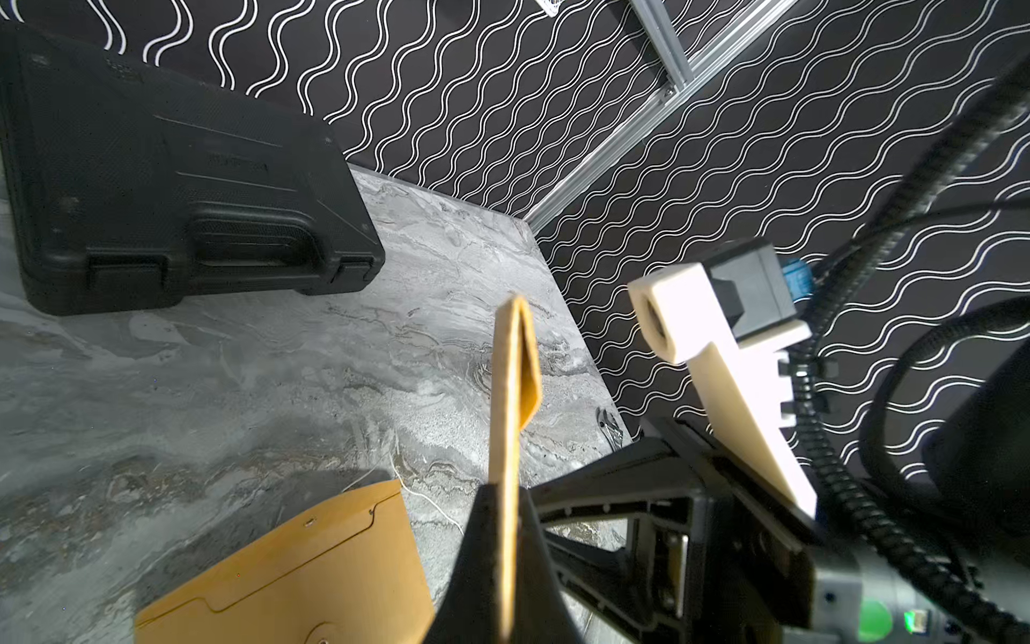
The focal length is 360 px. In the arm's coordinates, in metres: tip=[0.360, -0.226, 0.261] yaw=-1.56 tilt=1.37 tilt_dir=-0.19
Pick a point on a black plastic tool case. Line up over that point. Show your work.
Black plastic tool case: at (180, 189)
Spot straight below the gripper: (227, 622)
Gap right in the picture: about -0.156 m
Gap up in the picture: about 0.199 m
Picture right, in the arm's axes = (cos(yaw), sin(yaw)) = (cos(-1.56), sin(-1.56)) = (0.011, -1.000)
Picture up, in the arm's axes = (-sin(yaw), cos(yaw)) = (1.000, 0.011)
Move = gap right * picture right + gap up * picture up = -0.156 * (0.011, -1.000) + 0.199 * (1.000, 0.011) = (0.197, 0.158) m
New position = tip + move = (0.360, -0.226) + (0.197, 0.158) = (0.557, -0.068) m
Length of the move = sqrt(0.197^2 + 0.158^2) = 0.253 m
Lined up to begin with (within 0.02 m)? 0.253 >= 0.02, so no
